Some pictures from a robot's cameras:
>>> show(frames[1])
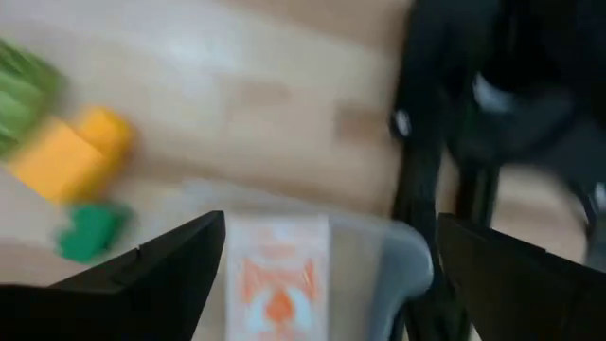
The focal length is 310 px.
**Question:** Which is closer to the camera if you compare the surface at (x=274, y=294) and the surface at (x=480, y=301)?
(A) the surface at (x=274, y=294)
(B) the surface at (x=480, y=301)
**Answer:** B

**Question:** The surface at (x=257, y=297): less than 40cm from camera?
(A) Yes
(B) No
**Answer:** A

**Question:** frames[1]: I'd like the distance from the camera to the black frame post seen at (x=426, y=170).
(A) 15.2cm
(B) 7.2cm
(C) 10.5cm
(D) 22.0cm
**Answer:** D

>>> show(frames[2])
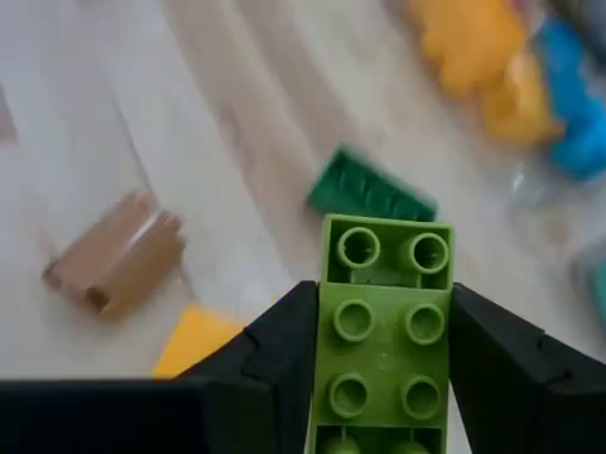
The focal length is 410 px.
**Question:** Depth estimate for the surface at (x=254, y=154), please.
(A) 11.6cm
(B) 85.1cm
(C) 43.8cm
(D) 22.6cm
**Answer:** D

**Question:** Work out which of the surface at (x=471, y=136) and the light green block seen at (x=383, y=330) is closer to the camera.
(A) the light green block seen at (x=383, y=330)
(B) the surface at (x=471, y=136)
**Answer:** A

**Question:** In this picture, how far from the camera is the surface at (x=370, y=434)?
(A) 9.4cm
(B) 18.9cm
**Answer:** A

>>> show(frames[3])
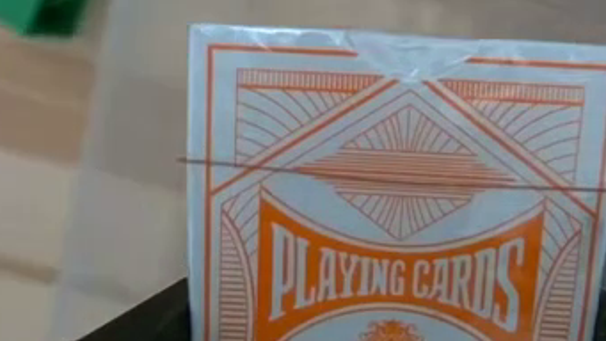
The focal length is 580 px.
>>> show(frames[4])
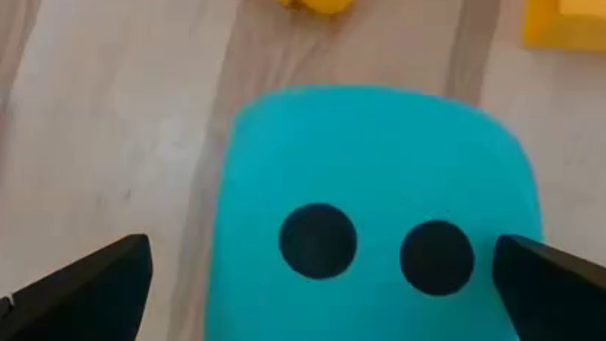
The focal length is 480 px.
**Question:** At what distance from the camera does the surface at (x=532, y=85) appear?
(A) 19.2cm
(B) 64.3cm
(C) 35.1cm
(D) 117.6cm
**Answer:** A

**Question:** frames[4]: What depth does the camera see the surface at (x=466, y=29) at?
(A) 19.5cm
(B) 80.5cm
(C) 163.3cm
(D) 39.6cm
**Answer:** A

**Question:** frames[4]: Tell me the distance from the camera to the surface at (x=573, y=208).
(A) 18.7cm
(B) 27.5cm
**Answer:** A

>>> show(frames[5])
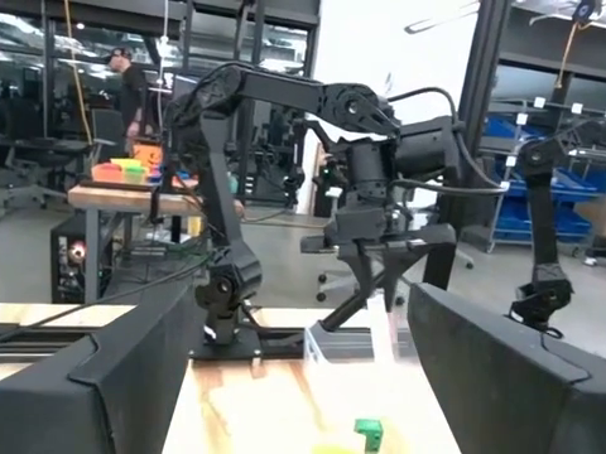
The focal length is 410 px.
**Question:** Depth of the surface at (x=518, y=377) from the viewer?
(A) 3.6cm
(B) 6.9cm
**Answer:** B

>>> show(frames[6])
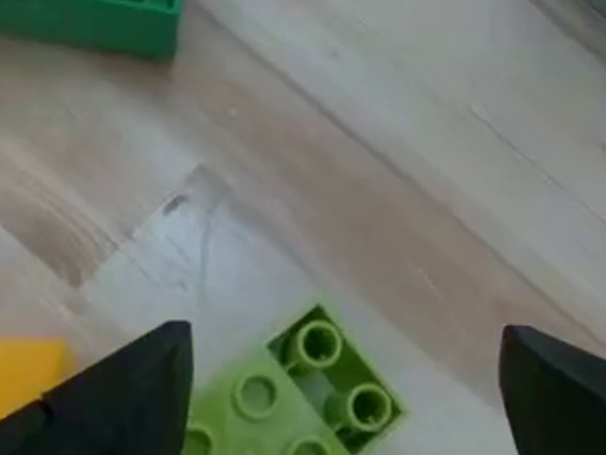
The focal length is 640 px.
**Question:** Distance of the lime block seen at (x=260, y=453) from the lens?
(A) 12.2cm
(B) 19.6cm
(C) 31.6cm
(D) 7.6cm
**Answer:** A

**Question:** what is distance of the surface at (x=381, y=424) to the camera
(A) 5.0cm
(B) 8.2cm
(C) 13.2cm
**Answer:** C

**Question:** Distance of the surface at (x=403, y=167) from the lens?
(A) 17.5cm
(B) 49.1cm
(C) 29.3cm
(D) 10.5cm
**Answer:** A

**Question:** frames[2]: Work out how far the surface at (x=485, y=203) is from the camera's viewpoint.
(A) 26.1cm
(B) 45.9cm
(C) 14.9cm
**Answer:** A

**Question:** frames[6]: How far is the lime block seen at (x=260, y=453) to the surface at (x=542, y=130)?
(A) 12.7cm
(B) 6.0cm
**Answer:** A

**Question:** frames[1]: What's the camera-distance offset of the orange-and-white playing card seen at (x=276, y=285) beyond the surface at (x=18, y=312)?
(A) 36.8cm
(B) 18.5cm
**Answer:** B

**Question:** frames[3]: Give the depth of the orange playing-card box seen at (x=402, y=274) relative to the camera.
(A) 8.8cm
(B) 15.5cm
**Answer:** A

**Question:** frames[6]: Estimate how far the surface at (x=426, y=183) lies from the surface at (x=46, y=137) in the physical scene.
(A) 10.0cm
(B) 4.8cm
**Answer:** A

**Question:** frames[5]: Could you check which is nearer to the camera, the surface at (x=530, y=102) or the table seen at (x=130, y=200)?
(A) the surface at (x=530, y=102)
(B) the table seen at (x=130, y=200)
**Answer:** B

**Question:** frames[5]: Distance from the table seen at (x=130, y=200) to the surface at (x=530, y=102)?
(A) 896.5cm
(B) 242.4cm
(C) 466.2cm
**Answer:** C

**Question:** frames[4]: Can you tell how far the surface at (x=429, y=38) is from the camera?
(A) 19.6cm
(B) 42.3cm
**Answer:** A

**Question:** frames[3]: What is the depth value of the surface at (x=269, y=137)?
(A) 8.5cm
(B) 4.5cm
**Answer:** A

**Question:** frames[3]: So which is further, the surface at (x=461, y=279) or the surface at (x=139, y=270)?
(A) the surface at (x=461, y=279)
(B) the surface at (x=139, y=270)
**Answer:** B

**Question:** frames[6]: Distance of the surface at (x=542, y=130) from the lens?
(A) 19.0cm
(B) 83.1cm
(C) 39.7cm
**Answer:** A

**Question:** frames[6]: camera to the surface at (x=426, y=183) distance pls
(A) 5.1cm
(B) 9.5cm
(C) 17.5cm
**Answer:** C

